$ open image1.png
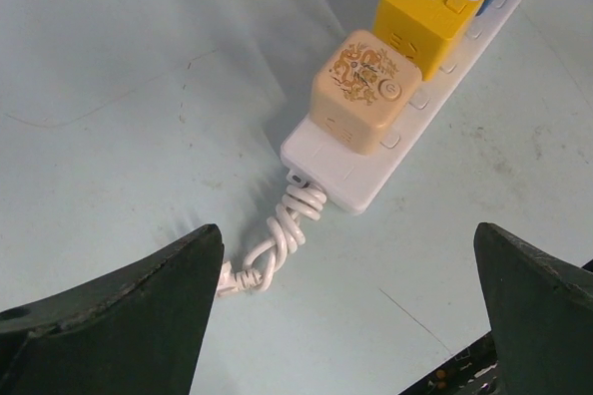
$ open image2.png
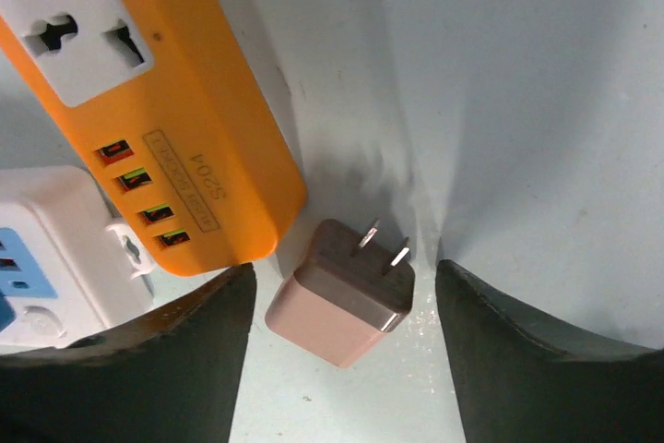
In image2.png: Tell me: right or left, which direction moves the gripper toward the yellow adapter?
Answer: Left
